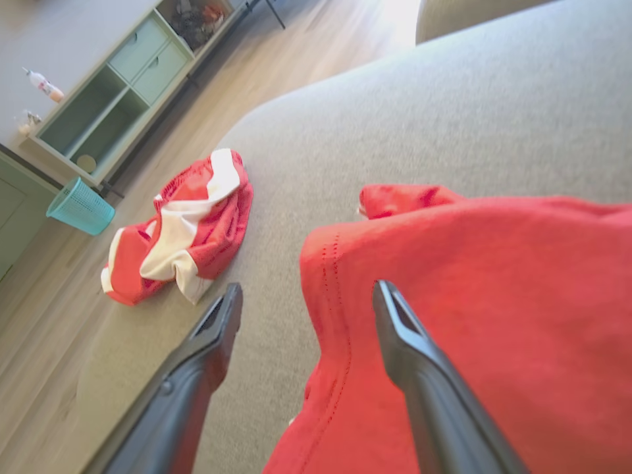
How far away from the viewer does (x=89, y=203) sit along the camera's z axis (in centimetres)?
162.0

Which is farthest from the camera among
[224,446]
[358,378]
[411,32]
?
[411,32]

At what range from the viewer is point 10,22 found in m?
1.687

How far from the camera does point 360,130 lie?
11.24 inches

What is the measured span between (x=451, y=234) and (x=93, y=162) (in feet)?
7.003

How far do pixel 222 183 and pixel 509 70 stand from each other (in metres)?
0.235

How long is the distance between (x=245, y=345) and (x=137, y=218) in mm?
1614

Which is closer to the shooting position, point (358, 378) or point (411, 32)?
point (358, 378)

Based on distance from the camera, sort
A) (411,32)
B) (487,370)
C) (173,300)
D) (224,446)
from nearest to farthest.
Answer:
(487,370), (224,446), (173,300), (411,32)

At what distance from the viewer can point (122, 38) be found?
1.781 meters

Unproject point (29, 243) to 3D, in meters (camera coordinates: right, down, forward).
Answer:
(-2.266, 0.048, 2.427)

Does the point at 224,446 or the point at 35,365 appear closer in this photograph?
the point at 224,446

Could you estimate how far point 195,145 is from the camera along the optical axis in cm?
171.9

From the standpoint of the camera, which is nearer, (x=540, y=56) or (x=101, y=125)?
(x=540, y=56)

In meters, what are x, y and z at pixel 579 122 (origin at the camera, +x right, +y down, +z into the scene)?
(0.137, -0.060, 0.176)

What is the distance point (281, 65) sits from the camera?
1676mm

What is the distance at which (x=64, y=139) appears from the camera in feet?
5.634

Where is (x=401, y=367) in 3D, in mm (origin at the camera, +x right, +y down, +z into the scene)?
(21, 32, 79)

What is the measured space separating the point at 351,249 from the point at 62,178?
226.2 centimetres

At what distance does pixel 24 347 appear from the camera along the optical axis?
58.75 inches

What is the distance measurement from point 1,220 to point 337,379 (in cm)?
315.7

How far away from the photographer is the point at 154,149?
2084mm

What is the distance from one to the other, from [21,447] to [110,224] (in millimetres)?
1096
